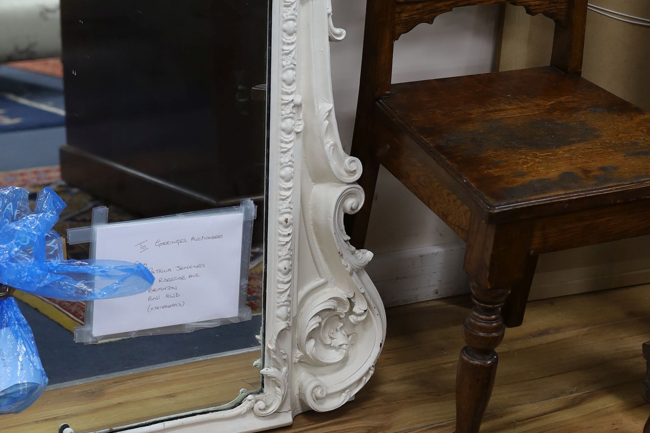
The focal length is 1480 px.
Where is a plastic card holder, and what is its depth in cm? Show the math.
Pixel: (177, 269)
Edge pixels: (86, 304), (250, 245)
Span in pixels = sqrt((250 - 86)^2 + (304 - 245)^2) = 174 px
Physical span ≈ 28.0 cm
Depth = focal length * physical span / span in pixels = 1480 * 28.0 / 174 = 238.2 cm
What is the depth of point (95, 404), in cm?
234.6
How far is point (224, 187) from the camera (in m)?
2.44
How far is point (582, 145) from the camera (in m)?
2.35
